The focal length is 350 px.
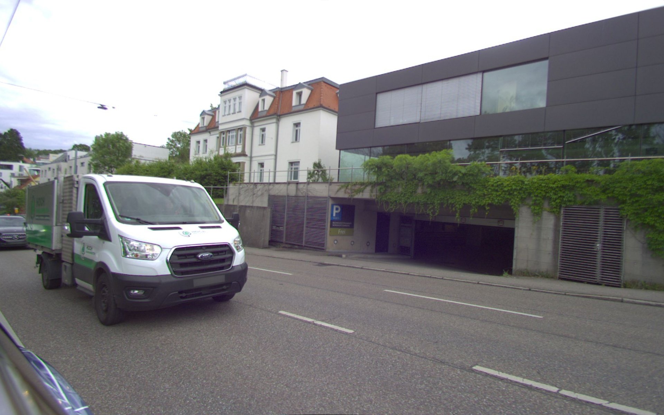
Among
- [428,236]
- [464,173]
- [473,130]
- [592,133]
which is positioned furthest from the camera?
[428,236]

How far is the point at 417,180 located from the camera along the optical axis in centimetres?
1316

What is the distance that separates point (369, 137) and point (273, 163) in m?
13.2

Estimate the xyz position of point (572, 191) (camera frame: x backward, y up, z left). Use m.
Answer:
(-10.11, 0.43, -7.20)

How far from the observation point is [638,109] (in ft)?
42.6

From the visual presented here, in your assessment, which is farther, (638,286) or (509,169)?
(509,169)

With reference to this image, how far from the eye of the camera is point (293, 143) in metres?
30.2

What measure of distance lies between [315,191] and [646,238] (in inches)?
479

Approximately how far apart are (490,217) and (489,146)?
6154mm

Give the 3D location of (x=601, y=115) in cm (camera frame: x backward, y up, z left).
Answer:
(-1376, 353, -1094)

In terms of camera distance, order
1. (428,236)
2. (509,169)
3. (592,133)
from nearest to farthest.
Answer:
(509,169) → (592,133) → (428,236)

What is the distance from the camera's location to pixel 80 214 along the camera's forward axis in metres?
5.68

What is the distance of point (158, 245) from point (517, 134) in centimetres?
1594

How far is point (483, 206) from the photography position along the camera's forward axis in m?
14.0

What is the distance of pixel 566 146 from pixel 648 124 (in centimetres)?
324

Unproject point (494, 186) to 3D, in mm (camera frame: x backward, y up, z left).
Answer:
(-11546, 653, -5598)

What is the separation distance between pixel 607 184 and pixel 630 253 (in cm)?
190

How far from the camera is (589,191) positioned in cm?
984

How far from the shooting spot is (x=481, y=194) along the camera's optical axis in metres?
11.9

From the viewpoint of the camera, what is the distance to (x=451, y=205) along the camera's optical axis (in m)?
14.8

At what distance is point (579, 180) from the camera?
10.1m

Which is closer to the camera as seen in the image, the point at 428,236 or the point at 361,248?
the point at 361,248
